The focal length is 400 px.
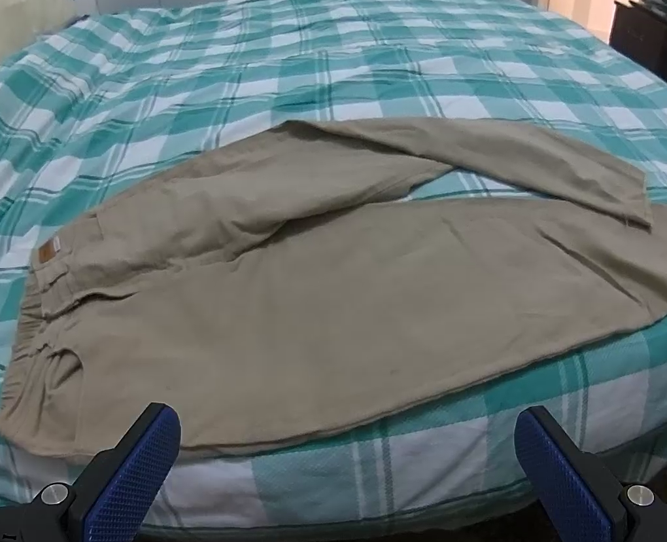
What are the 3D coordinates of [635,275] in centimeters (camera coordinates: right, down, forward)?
(30.2, 0.0, 32.2)

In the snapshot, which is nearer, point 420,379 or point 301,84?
point 420,379

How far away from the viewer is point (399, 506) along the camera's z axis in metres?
0.273

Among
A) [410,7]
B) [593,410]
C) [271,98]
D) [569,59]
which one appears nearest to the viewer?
[593,410]

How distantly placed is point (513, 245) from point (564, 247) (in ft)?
0.202

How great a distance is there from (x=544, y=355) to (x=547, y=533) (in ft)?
1.784

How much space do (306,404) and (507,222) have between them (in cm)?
28.8

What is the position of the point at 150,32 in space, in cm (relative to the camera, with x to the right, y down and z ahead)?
(-61.9, -80.9, 108.5)

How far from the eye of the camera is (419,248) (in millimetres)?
396

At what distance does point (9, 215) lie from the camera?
1.631ft

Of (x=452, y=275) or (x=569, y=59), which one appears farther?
(x=569, y=59)

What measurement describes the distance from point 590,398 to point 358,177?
0.341 meters

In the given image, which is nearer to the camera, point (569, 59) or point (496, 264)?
point (496, 264)

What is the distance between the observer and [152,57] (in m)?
0.910

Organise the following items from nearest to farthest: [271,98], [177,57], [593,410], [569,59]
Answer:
[593,410] → [271,98] → [569,59] → [177,57]

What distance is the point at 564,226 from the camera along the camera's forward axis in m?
0.401

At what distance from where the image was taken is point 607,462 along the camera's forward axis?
0.291 metres

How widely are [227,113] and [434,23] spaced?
2.142 feet

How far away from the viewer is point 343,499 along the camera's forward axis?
0.267m

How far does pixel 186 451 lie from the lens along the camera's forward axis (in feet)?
0.848

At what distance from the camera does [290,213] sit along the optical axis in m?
0.427

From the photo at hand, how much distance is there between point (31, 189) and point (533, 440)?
0.738 meters

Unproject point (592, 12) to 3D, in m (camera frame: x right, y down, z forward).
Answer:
(2.079, -2.157, 2.286)
